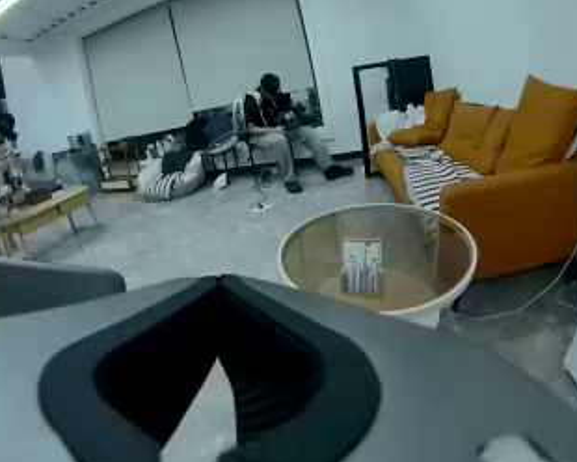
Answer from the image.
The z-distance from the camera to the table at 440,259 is 0.96 metres.
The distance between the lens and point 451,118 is 1.66 metres.
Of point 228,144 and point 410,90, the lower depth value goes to point 410,90.
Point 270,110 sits 2.69 metres from the camera.
